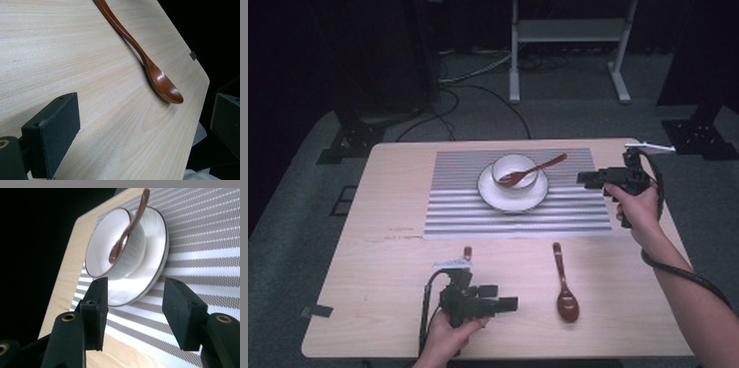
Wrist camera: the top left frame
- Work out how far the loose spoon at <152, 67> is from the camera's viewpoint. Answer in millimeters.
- Looks like 209 millimeters.
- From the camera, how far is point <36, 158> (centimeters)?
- 6.3 centimeters.
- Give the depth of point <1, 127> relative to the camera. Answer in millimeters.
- 91 millimeters or so.
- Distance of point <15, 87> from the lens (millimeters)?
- 104 millimeters or so.
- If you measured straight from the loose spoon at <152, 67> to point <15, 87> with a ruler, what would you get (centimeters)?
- Just about 15.2 centimeters.
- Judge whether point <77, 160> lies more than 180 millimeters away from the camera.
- no
